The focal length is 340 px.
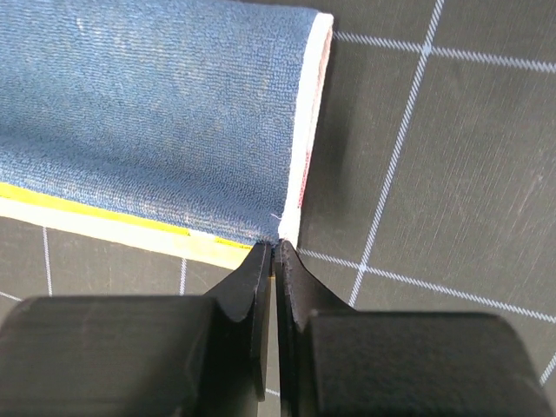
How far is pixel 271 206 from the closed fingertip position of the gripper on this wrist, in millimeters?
20

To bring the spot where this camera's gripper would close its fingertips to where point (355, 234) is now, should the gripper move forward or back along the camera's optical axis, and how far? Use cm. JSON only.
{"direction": "forward", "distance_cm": 2.9}

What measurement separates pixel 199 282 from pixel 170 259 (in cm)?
2.3

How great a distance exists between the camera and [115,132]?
171 mm

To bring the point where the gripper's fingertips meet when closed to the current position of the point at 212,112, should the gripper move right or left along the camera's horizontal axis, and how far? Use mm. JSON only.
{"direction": "left", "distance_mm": 28}

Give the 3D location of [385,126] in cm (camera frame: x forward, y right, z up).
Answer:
(15.8, 4.9, 3.8)

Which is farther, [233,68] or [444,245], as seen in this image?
[444,245]

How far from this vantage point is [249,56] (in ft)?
0.471

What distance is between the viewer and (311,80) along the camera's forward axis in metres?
0.139

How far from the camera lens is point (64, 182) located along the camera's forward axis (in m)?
0.160

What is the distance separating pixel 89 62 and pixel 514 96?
0.196m

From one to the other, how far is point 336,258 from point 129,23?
154mm

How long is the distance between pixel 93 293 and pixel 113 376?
24.9cm

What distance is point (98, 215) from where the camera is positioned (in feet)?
0.684

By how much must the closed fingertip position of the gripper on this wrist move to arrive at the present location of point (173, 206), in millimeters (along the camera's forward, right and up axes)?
(2, -44, 19)

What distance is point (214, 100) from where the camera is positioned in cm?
15.4

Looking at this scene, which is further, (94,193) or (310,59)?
(94,193)

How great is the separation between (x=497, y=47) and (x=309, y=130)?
0.084m

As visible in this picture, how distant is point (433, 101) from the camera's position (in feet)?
0.491

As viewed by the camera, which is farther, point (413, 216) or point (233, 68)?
point (413, 216)

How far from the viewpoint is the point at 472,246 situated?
165mm

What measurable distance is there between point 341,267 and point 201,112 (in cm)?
10.8

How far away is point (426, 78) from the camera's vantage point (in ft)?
0.485

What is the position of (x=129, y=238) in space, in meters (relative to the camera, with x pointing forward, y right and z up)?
(0.210, -0.093, -0.019)

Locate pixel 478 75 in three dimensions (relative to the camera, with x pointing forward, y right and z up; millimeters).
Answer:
(142, 84, 56)
